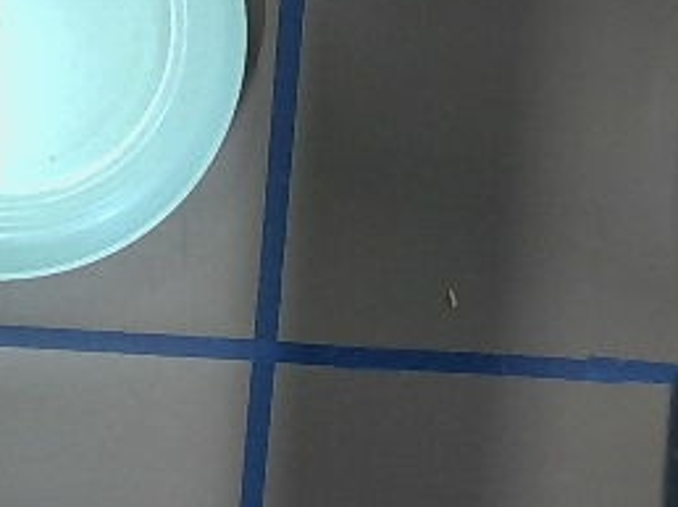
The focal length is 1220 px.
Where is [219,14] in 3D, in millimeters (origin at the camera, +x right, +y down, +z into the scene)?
(-46, -94, 471)

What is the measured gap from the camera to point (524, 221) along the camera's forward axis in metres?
0.516

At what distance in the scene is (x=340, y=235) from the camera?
0.511m

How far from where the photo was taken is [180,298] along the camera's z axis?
51.7 cm

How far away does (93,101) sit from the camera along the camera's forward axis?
0.480 m

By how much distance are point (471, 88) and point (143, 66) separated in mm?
132

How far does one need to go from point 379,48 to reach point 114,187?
0.121m

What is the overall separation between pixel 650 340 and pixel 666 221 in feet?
0.170

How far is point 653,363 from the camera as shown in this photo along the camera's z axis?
1.775 ft

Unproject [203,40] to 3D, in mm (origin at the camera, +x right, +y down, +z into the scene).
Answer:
(-53, -84, 474)

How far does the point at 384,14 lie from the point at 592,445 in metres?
0.209

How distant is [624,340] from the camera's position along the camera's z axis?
1.761ft

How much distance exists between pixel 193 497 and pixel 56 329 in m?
0.097

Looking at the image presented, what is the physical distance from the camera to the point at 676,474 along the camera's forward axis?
0.152 meters

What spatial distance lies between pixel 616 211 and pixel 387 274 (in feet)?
0.317

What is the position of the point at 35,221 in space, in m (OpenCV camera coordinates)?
(-0.124, -0.012, 0.492)

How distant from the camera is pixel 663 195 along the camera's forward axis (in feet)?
1.696

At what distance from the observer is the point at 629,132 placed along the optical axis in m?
0.507
